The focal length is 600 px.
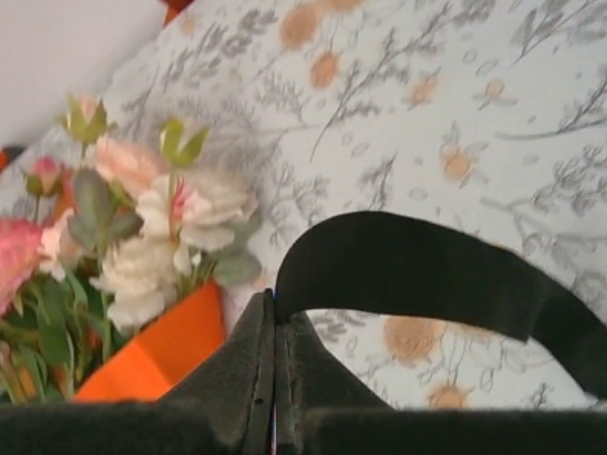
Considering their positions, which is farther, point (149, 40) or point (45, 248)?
point (149, 40)

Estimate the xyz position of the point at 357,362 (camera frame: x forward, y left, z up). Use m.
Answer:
(0.325, -0.029, -0.073)

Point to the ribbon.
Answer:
(436, 273)

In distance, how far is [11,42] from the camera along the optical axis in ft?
1.47

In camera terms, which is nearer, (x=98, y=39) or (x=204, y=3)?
(x=204, y=3)

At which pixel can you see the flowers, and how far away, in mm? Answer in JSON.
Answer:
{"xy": [100, 253], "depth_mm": 390}

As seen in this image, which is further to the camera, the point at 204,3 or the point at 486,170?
the point at 204,3

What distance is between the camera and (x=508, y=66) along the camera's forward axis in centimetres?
29.9

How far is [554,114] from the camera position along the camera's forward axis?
0.28 meters

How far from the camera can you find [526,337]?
26.9 cm

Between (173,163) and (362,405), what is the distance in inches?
11.69

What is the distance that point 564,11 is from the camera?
28.7 cm

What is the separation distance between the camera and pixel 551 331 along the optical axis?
0.27 m

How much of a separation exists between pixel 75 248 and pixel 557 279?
294mm

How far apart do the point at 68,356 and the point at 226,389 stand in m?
0.39

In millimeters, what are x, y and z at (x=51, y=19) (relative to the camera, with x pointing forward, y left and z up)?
(437, 186, 153)

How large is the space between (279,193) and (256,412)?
11.70 inches

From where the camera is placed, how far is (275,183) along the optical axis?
1.228ft

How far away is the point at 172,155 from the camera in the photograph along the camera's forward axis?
35.6cm
